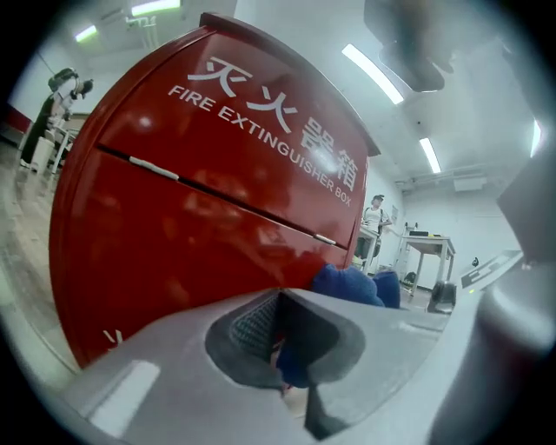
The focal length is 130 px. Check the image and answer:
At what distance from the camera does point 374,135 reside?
7.492 feet

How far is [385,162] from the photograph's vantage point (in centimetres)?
283.2

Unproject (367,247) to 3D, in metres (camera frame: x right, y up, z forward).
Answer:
(1.302, -0.354, 1.743)

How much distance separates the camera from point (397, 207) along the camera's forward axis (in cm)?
329.8

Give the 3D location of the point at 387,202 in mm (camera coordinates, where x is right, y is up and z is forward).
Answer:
(2989, 608, 3052)

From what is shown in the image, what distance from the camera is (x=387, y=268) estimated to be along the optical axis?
2646 millimetres

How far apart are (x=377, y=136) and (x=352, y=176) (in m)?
3.602

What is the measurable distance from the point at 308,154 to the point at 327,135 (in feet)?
0.140

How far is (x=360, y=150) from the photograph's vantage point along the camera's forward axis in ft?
0.541

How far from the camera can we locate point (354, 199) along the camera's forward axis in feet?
0.537

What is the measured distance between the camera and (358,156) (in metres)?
0.163

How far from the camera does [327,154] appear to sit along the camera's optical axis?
0.133m

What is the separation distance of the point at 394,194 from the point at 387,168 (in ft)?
2.823

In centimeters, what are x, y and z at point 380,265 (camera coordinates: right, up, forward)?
(272.7, -113.3, 295.1)

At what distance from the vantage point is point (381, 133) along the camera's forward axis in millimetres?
2167
